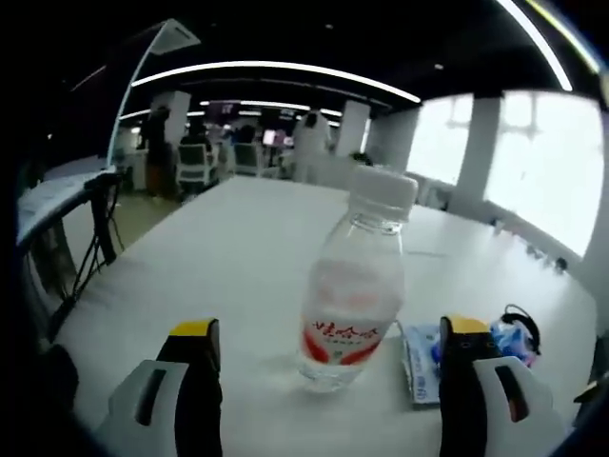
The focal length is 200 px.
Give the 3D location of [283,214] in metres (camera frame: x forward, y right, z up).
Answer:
(0.522, -0.109, 0.050)

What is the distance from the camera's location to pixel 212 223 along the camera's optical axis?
1.301 feet

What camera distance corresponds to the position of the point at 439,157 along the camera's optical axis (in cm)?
312.7

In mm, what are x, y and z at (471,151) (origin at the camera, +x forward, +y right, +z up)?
(2333, 2276, 1271)

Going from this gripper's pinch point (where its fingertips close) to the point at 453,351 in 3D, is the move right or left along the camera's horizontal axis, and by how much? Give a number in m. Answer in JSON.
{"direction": "right", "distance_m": 0.058}

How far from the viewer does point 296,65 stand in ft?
9.293

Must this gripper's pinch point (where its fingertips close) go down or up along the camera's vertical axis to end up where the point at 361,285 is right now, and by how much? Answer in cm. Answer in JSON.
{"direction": "up", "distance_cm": 2.7}

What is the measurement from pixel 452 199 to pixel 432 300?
3.198 metres

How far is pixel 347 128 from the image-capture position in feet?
16.649

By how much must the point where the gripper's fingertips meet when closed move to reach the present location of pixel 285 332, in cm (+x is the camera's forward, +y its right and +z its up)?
(7.3, -3.9, -5.6)

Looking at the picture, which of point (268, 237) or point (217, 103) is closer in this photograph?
point (268, 237)

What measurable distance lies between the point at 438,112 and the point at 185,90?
6.308 metres

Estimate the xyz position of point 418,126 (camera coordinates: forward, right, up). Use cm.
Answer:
(373.4, 210.5, 242.1)

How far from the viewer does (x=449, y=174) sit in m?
2.862

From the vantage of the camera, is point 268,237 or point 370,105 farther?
point 370,105

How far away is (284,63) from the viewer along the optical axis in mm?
2747

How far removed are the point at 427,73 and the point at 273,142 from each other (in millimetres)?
3116

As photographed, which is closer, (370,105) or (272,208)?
(272,208)

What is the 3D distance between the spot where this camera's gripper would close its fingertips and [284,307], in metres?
0.123

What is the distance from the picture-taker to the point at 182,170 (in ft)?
6.668

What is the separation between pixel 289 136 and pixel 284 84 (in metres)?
2.471

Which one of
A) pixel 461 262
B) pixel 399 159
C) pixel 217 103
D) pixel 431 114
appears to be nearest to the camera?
pixel 461 262

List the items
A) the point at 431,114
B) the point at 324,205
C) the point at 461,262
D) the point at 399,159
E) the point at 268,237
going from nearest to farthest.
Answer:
the point at 268,237
the point at 461,262
the point at 324,205
the point at 431,114
the point at 399,159

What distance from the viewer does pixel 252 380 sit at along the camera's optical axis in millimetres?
135

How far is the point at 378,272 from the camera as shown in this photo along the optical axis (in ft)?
0.296

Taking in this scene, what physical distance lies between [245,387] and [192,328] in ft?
0.312

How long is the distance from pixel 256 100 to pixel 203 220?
563.0 cm
